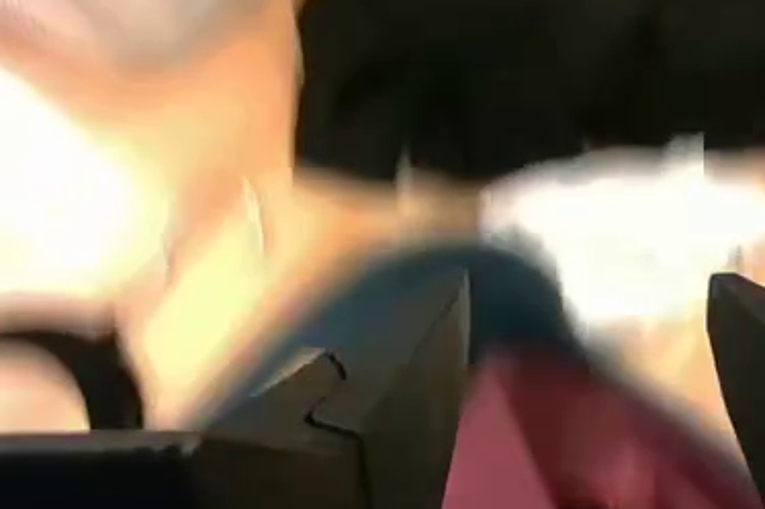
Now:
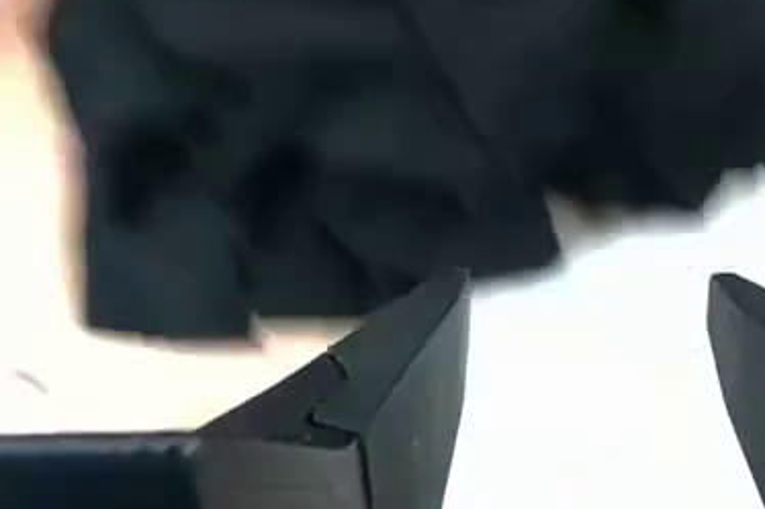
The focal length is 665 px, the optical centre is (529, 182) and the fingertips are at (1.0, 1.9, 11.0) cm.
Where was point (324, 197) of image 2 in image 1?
[459, 113]
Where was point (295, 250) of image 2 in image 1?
[441, 137]
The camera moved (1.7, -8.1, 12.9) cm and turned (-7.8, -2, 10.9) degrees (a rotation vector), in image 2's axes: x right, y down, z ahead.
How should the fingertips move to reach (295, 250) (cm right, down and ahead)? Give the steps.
Same point in image 1: (441, 137)
Lens distortion: small
With the camera's turn undone = (441, 137) rotated by (7.8, 2, -10.9) degrees = (447, 61)
Shift in y = 61 − 250 = -189 px
Pixels from centre = 61 − 182 = -121 px
Depth = (focal length × move down − pixels from centre × move ahead) / shift = (665 × (-8.1) − (-121) × 12.9) / (-189) = (-5386.5 − (-1560.9)) / (-189) = -3825.6 / (-189) = 20.2 cm
Right of the camera = (x − centre x) × depth / focal length = (295 − 529) × 20.2 / 665 = -7.1 cm
Down from the camera = (y − centre y) × depth / focal length = (250 − 182) × 20.2 / 665 = 2.1 cm
Offset = (right, down, depth) − fingertips = (-7.1, 2.1, 20.2) − (1.0, 1.9, 11.0) = (-8.1, 0.2, 9.2) cm
Between the fingers? no
